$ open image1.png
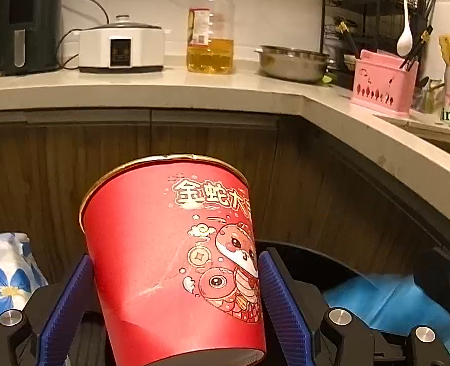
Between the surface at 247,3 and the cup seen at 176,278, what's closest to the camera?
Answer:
The cup seen at 176,278, it seems.
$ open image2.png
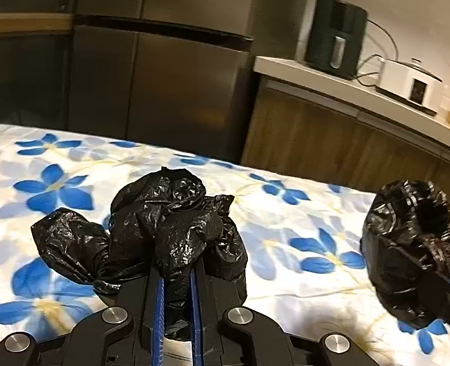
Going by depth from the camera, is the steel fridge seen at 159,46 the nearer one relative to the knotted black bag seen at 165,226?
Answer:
no
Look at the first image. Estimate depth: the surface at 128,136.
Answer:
It's 66.1 cm away.
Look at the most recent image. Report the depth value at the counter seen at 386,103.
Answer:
About 78.6 cm from the camera.
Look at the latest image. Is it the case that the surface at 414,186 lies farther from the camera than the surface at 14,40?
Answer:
no
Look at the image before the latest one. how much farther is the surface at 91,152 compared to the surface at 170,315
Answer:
Close to 57.0 cm.
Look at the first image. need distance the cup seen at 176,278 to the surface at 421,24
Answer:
116.0 cm
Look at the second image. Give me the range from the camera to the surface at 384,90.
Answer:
103.5 cm from the camera.
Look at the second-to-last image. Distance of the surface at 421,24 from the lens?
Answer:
Somewhere near 82.2 cm.
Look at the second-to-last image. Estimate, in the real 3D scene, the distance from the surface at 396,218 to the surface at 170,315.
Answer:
My estimate is 42.6 cm.
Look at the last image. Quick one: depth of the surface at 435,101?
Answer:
94.5 cm from the camera.
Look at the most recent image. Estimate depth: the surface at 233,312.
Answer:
Around 7.9 cm.
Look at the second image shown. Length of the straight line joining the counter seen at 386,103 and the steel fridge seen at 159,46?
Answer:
Approximately 69.3 cm.
